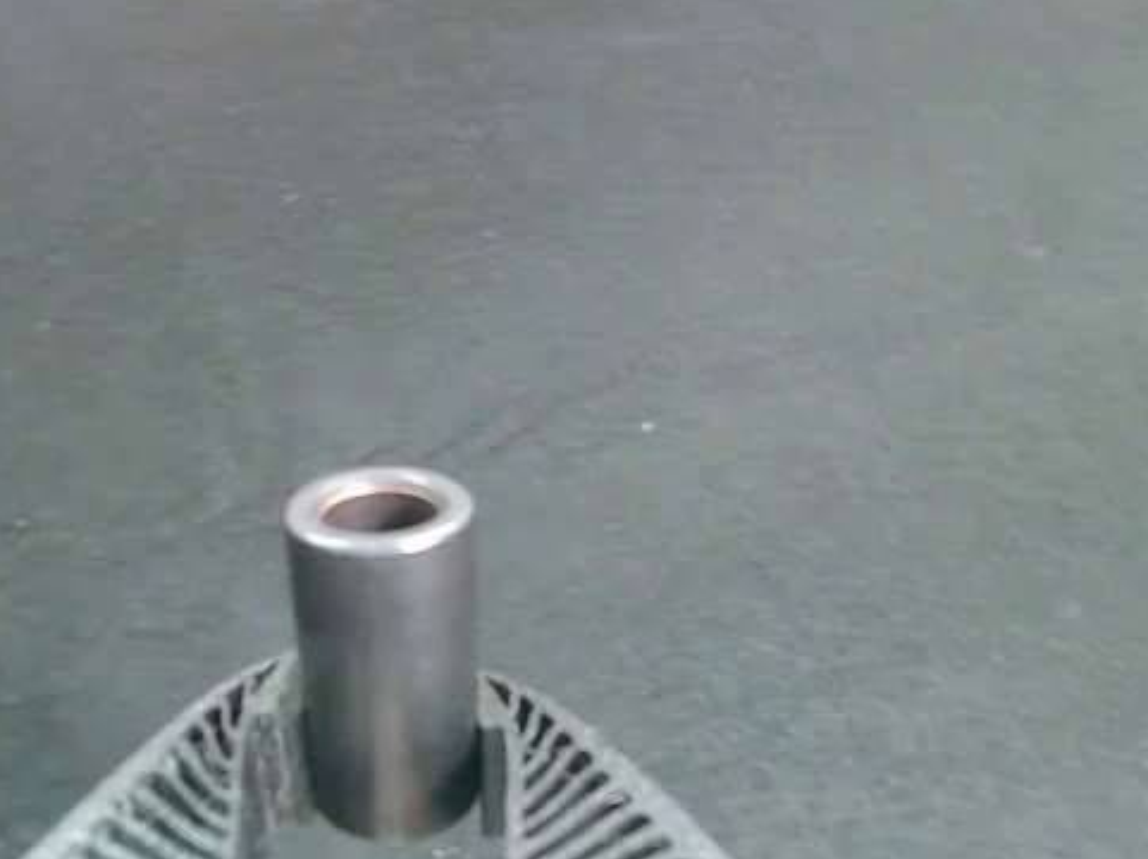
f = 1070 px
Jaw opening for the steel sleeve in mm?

Approximately 19 millimetres

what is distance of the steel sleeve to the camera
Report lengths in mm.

Approximately 110 millimetres

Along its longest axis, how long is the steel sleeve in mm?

Approximately 42 millimetres

